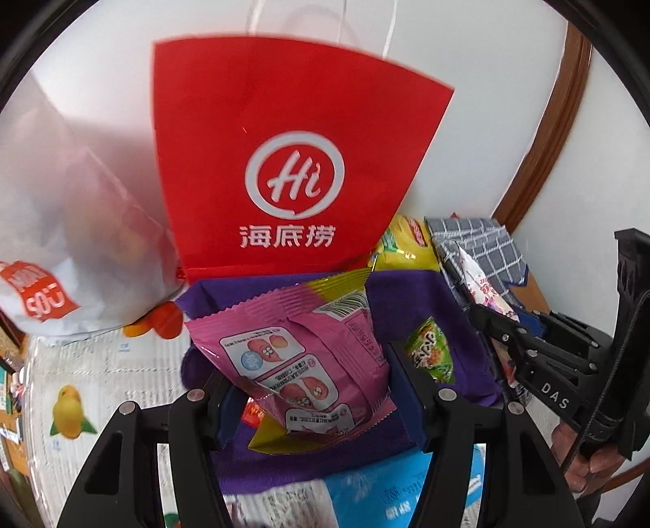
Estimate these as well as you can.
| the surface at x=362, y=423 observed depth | 8.8 cm |
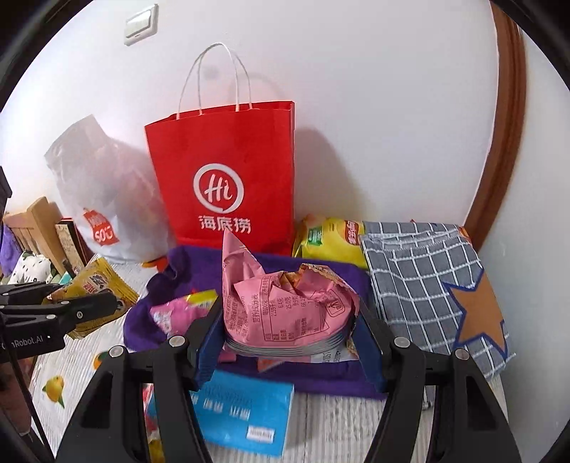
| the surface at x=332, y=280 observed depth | 9.5 cm |
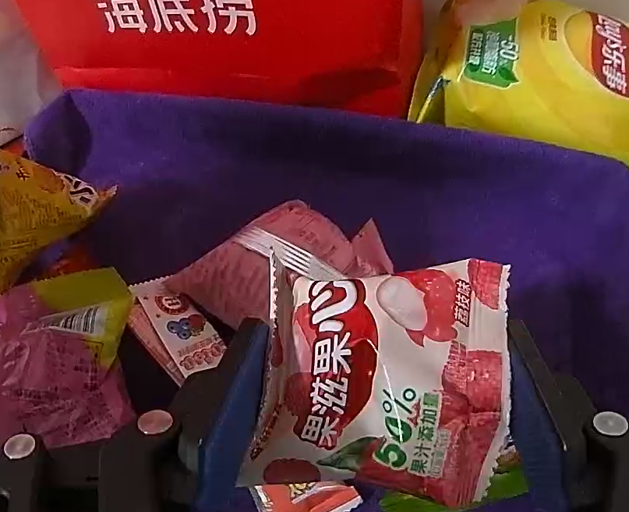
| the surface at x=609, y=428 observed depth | 7.0 cm |
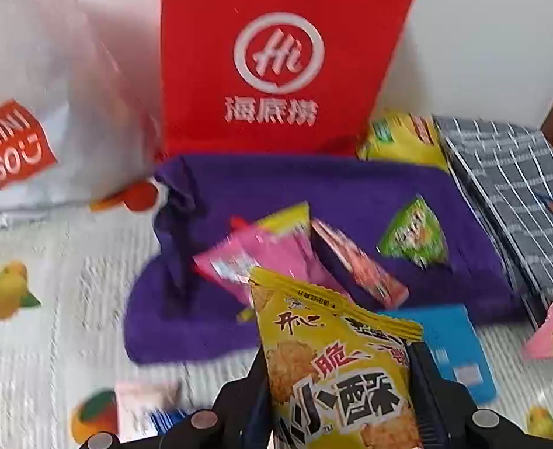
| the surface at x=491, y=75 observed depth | 48.8 cm |
